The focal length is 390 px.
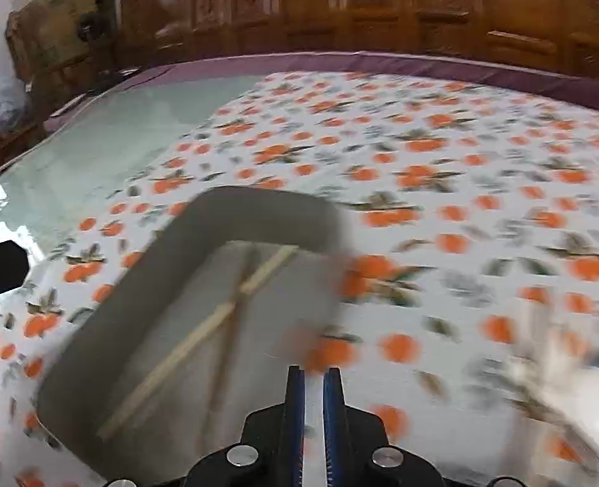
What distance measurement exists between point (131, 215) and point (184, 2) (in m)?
1.49

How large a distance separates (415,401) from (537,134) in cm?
37.7

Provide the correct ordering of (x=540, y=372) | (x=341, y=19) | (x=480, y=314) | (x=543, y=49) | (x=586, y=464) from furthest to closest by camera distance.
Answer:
(x=341, y=19), (x=543, y=49), (x=480, y=314), (x=540, y=372), (x=586, y=464)

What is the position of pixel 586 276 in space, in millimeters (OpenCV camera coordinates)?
(215, 19, 233)

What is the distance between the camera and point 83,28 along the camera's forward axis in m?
1.36

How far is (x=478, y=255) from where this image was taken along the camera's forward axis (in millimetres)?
267

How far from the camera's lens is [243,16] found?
4.344ft

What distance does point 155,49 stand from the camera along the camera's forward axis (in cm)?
160.3

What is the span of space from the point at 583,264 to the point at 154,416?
12.81 inches

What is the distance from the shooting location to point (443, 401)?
19.0 centimetres

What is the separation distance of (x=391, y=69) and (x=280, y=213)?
2.854 ft

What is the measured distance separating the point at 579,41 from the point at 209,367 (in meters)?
1.25

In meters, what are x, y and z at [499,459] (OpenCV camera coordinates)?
(0.104, 0.109, 0.158)

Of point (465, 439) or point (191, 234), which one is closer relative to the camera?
point (465, 439)

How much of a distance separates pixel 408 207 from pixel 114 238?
0.936ft

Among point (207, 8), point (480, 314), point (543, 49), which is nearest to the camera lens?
point (480, 314)

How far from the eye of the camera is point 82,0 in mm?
1448

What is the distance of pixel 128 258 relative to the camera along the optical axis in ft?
1.10

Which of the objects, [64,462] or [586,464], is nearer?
[586,464]

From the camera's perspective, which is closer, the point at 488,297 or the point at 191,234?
the point at 488,297

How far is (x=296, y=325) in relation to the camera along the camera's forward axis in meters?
0.24

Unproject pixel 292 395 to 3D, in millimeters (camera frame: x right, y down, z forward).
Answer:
(-2, 42, 101)

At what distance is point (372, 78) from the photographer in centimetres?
59.2
